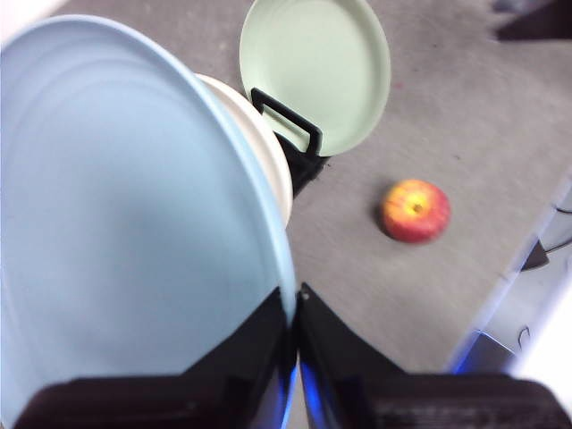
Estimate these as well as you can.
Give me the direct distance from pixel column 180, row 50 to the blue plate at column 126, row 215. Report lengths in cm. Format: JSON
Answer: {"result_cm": 52.8}
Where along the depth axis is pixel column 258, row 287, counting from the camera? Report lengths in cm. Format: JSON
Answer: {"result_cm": 14.5}
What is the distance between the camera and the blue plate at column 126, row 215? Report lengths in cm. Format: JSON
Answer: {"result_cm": 17.1}
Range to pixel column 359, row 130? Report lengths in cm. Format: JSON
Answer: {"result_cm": 46.5}
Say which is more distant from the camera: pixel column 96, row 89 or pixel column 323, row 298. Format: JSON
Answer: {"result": "pixel column 323, row 298"}
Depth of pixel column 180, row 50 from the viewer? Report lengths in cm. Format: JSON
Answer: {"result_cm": 62.4}
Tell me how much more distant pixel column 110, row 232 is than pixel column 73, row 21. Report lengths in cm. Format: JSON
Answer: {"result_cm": 2.5}
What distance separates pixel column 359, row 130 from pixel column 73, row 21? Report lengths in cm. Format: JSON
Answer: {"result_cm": 35.2}
